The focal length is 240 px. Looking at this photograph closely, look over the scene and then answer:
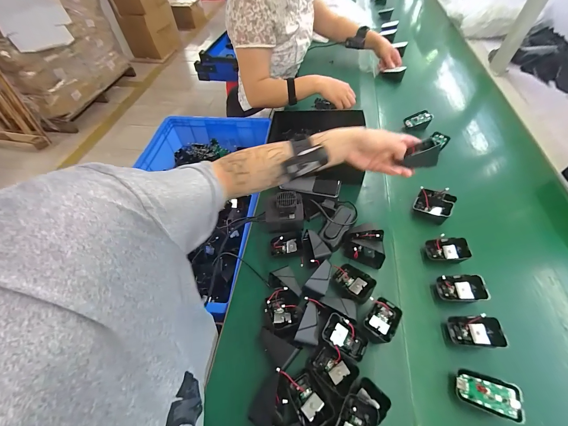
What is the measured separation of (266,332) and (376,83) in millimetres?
942

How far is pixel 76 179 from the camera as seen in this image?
19.0 cm

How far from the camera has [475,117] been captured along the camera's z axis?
1138 millimetres

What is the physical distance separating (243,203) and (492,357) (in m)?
0.643

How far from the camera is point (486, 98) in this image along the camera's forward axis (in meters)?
1.064

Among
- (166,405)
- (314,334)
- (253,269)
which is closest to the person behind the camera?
(166,405)

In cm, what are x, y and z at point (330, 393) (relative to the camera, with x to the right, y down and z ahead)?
(6.3, 24.7, 33.4)

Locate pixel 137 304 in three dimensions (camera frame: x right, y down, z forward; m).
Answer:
(-0.124, 0.078, 0.208)

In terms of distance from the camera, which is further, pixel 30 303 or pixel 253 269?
pixel 253 269

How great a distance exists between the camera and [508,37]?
33.01 inches

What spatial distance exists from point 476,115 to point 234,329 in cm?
136.8

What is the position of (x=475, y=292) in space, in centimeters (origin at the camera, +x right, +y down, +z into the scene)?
(31.8, 13.3, 40.7)

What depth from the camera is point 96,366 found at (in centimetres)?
16.7

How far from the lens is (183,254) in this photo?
30.0 cm

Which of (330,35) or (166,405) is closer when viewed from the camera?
(166,405)

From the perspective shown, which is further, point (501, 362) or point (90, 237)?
point (501, 362)

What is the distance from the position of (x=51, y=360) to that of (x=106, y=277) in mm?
55

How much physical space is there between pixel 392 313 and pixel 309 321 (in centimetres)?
13.9

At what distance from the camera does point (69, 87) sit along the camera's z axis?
1.967 m

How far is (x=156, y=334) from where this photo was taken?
221mm

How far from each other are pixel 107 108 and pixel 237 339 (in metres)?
2.739

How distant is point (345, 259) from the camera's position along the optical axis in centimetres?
48.0

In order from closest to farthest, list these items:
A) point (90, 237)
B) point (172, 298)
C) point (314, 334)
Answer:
point (90, 237) < point (172, 298) < point (314, 334)
